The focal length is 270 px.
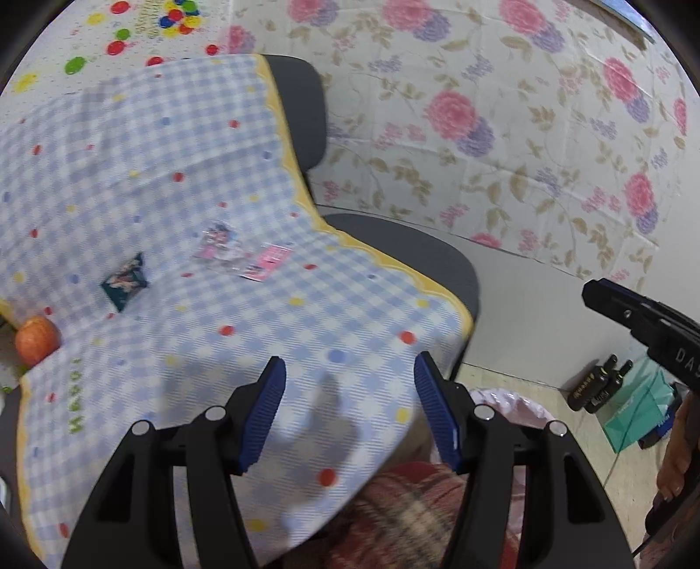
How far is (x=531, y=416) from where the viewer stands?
0.377 metres

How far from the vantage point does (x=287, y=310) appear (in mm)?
280

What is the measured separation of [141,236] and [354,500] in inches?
16.40

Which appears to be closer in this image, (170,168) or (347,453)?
(347,453)

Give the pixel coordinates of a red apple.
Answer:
(36, 340)

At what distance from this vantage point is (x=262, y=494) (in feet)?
0.462

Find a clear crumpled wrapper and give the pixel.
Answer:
(219,244)

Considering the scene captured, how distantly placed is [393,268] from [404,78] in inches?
17.13

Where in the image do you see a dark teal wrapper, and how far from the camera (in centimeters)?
(124, 281), 27.2 centimeters

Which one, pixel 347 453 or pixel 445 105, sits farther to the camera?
pixel 445 105

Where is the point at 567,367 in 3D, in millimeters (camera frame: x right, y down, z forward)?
(702, 229, 636)

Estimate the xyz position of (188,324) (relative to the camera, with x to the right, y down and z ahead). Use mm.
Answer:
(-168, 29, 246)

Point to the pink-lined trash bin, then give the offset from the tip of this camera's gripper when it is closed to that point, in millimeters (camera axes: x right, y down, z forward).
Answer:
(520,405), offset (311, 164, 259)

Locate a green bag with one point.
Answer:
(638,411)

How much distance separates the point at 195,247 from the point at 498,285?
664 millimetres

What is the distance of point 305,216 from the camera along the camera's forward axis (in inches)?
17.98

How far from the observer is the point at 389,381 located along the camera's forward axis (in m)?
0.221

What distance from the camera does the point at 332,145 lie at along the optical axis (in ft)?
1.901

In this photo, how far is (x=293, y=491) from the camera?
149 millimetres

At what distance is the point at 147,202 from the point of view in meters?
0.294

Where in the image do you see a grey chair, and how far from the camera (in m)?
[393,244], 0.400 m

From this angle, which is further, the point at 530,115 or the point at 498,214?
the point at 498,214

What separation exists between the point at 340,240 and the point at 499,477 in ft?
1.280
